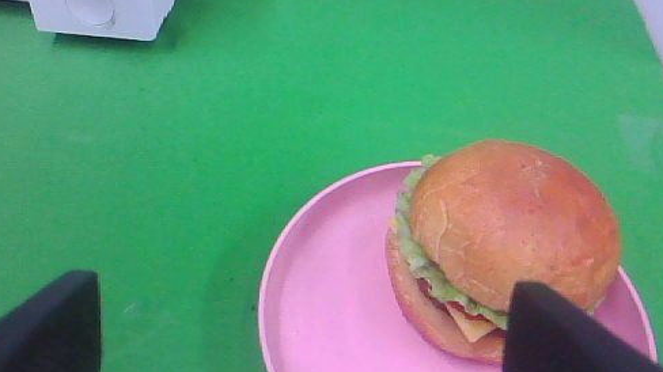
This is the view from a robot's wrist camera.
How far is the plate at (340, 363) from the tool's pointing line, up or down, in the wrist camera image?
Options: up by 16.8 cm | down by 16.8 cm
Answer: down by 16.8 cm
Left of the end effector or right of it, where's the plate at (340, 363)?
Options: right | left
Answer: right
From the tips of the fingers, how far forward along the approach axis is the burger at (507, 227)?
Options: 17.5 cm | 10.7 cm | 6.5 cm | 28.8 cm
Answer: 17.5 cm
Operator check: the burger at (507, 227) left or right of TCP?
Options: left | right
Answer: right
